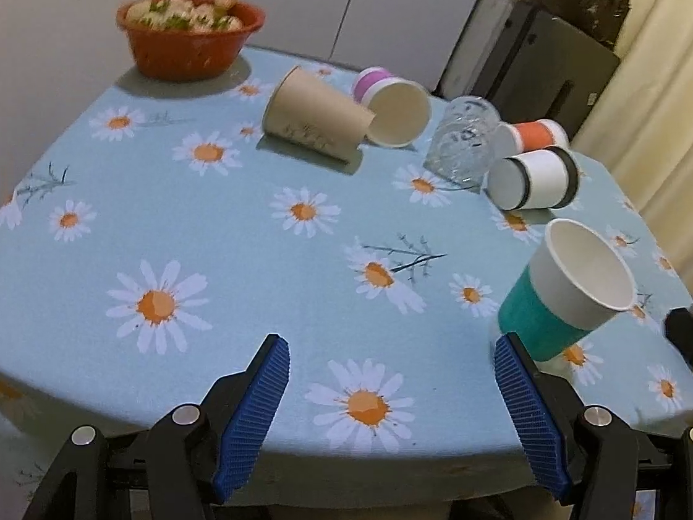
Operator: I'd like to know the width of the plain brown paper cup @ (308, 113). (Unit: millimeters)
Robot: 58 mm
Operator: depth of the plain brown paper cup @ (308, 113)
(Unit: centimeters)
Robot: 31 cm
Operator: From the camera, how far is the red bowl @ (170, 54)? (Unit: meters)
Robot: 0.31 m
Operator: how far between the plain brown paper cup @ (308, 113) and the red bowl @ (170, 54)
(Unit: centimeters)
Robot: 18 cm
